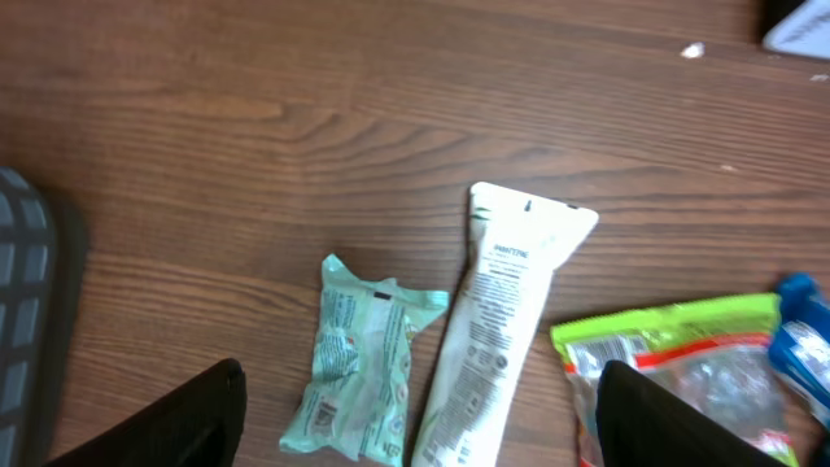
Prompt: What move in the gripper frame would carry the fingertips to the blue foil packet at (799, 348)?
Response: right by 23.2 cm, then down by 10.1 cm, then forward by 12.7 cm

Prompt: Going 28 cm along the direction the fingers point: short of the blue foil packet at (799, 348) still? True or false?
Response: false

